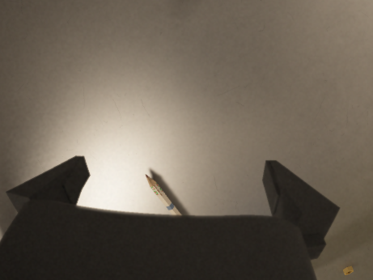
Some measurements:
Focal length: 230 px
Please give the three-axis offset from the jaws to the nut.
Right 236 mm, down 279 mm, forward 50 mm.
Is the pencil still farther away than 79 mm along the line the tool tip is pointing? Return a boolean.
False
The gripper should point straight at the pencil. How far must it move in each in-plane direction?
Left 22 mm, down 73 mm.
